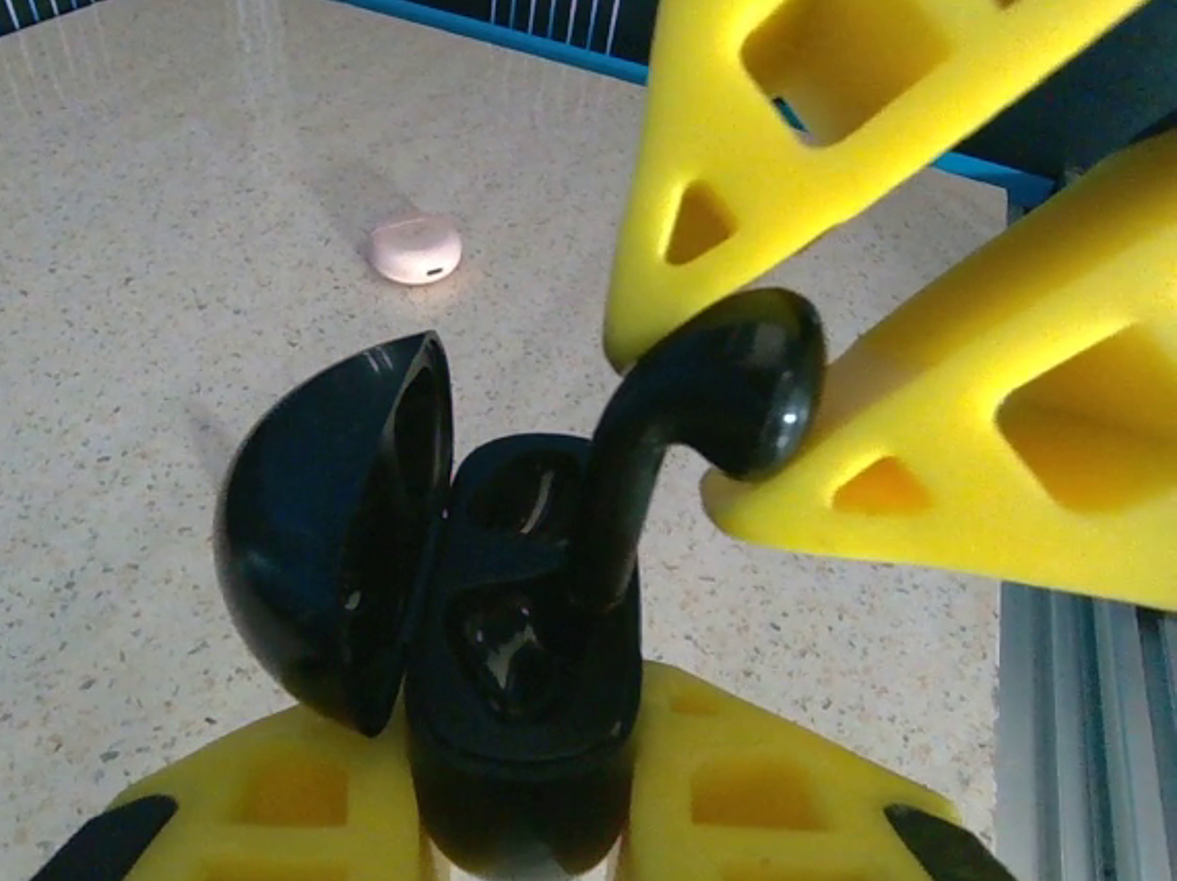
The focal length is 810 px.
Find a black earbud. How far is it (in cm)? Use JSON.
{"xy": [734, 370], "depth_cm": 5.8}
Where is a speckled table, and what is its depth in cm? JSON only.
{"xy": [62, 236], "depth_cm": 42.0}
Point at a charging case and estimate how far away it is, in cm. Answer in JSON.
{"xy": [475, 752], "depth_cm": 6.3}
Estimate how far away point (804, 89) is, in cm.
6.9
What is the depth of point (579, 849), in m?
0.068
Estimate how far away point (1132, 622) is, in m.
0.311
